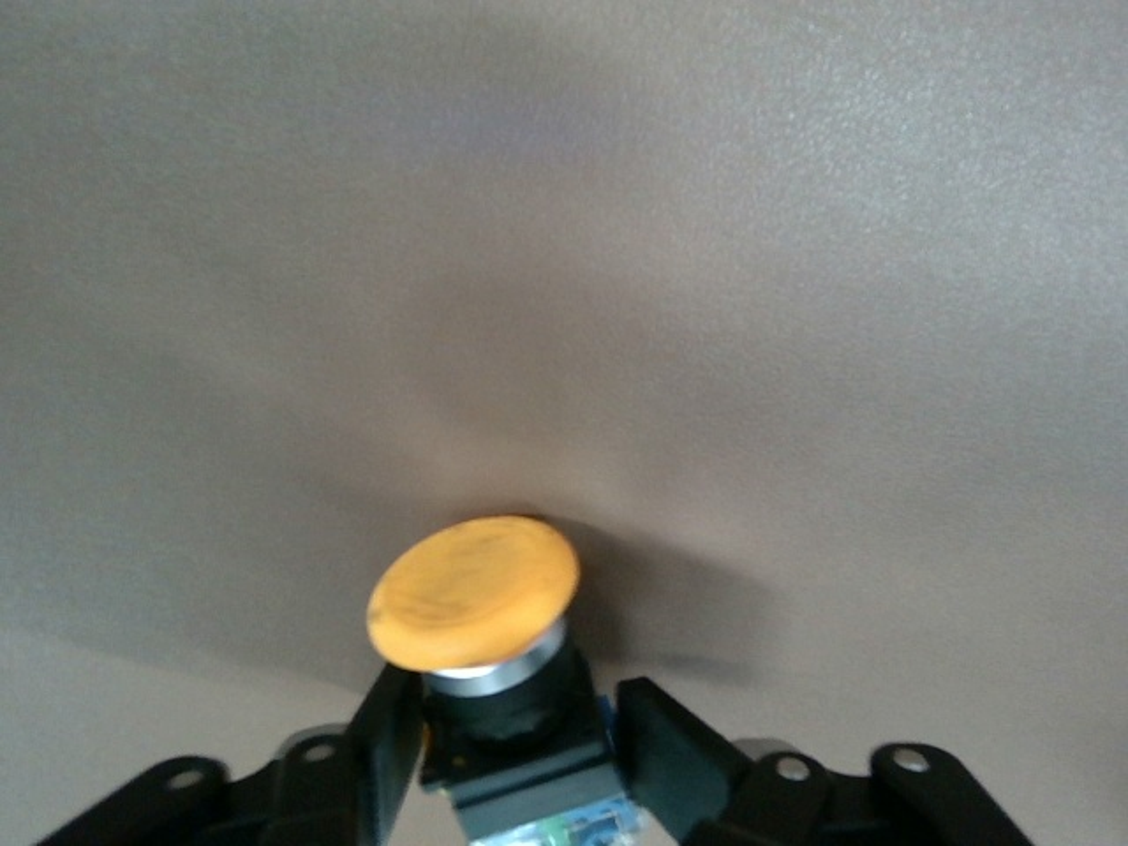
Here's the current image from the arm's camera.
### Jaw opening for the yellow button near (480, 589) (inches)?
1.5 in

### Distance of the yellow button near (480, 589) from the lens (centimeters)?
12.1 cm

